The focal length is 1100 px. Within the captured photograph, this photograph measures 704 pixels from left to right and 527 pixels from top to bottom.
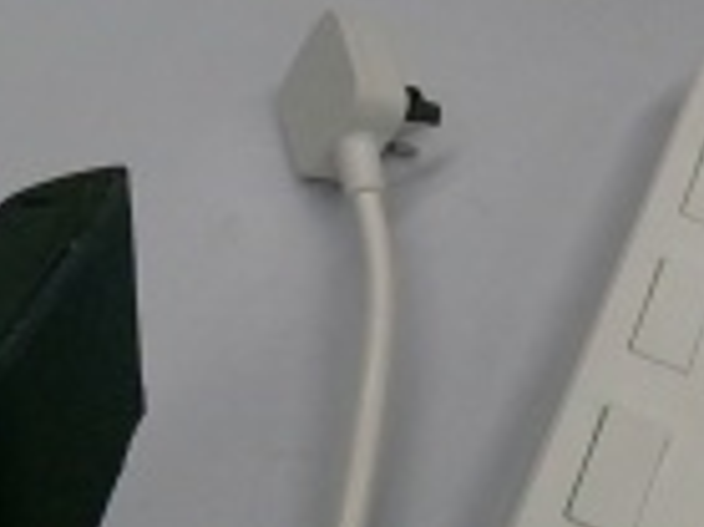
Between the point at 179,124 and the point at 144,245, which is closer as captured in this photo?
the point at 144,245

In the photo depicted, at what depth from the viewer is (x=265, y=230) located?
0.286 m

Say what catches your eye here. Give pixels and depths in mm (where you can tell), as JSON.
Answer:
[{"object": "cable", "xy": [372, 392]}, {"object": "plug", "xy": [336, 98], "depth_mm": 280}]

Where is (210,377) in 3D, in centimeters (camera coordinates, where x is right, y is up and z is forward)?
(-3.3, -2.6, 25.9)

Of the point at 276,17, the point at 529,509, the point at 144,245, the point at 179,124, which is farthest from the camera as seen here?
the point at 276,17

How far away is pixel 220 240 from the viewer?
0.928 ft

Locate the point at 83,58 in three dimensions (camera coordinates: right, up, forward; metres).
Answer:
(-0.077, 0.059, 0.317)

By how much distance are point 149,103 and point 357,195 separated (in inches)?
2.95

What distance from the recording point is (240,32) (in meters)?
0.329

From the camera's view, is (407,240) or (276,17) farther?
(276,17)

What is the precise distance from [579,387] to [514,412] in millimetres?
27

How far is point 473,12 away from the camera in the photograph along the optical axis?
0.342 meters

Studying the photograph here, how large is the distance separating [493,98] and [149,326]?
123mm

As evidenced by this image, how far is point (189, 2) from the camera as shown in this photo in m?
0.335

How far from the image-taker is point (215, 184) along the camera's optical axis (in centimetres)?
29.4

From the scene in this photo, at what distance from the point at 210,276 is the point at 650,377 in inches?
4.30

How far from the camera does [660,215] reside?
26.8 cm

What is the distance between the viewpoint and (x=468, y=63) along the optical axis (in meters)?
0.328
